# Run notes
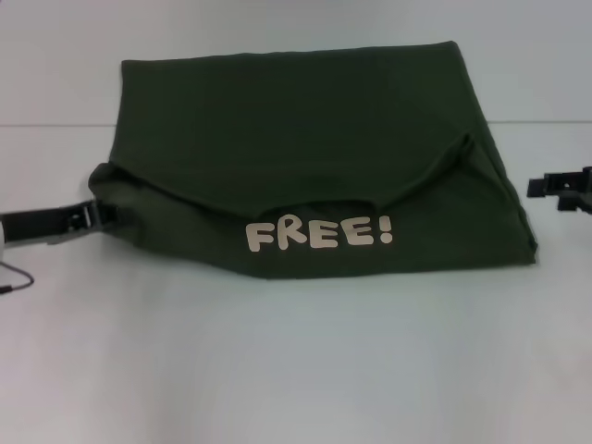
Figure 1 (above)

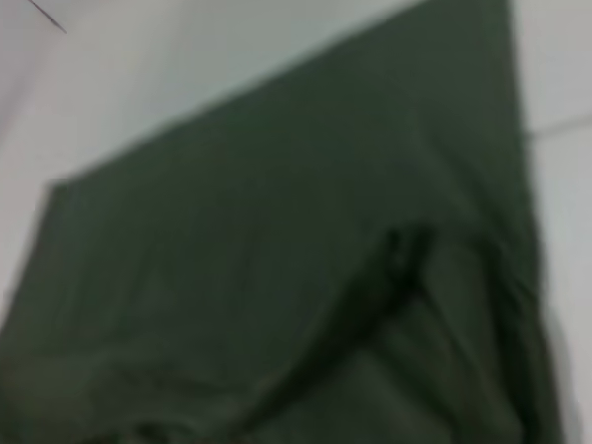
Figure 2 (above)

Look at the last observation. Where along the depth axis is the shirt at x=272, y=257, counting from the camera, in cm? 41.9 cm
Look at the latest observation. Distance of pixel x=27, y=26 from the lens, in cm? 99.6 cm
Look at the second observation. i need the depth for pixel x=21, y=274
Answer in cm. 62.8 cm
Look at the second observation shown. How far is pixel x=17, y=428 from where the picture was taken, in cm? 48.2 cm
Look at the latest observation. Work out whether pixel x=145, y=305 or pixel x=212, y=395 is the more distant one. pixel x=145, y=305
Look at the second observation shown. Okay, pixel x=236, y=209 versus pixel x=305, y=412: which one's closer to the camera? pixel x=305, y=412
